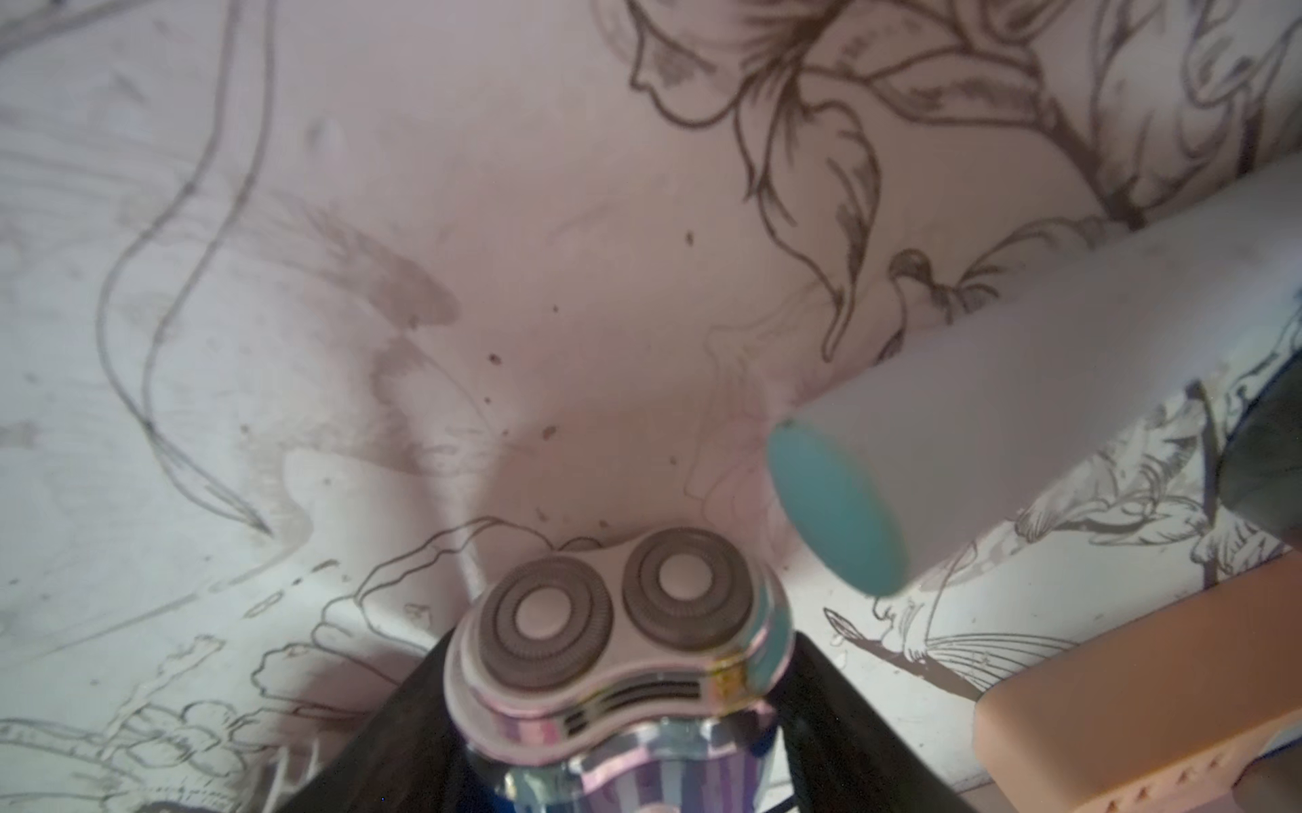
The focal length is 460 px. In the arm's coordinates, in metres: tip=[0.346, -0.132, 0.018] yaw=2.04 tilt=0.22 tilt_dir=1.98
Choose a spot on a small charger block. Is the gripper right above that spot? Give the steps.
Small charger block: at (1128, 726)
Where the gripper would land: (621, 618)
Gap right in the image ≈ 0.144 m
Gap up in the image ≈ -0.050 m
Image right, in the arm's axes = (cos(yaw), sin(yaw)) = (cos(2.04), sin(2.04)) = (-0.452, 0.892)
Image up, in the arm's axes = (-sin(yaw), cos(yaw)) = (-0.892, -0.452)
Move = gap right × image right + gap up × image up = 0.144 × (-0.452, 0.892) + (-0.050) × (-0.892, -0.452) = (-0.020, 0.151) m
New position = tip + move = (0.346, -0.132) + (-0.020, 0.151) = (0.326, 0.019) m
Distance to move = √((-0.020)² + 0.151²) = 0.152 m
Lined up (within 0.02 m)? 0.152 ≥ 0.02, so no
